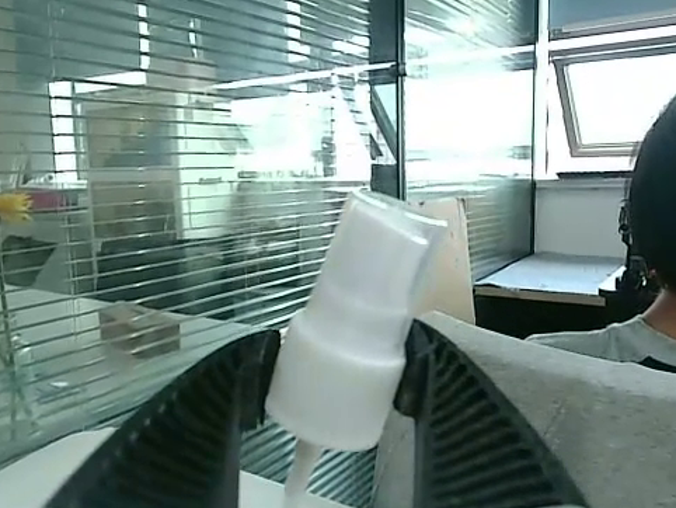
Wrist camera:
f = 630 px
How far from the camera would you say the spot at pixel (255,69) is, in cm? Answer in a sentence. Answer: The camera is separated from the spot at pixel (255,69) by 107.5 centimetres.
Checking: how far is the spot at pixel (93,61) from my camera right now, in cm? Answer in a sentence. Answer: Seen from the camera, the spot at pixel (93,61) lies at a depth of 84.5 centimetres.
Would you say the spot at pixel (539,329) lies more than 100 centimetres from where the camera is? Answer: Yes.
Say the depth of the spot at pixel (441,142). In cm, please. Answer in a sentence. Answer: Seen from the camera, the spot at pixel (441,142) lies at a depth of 159.3 centimetres.
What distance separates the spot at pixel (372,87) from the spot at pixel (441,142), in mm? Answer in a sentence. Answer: A straight line from the spot at pixel (372,87) to the spot at pixel (441,142) would be 327 millimetres long.
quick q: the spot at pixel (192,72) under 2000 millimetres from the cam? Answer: Yes.
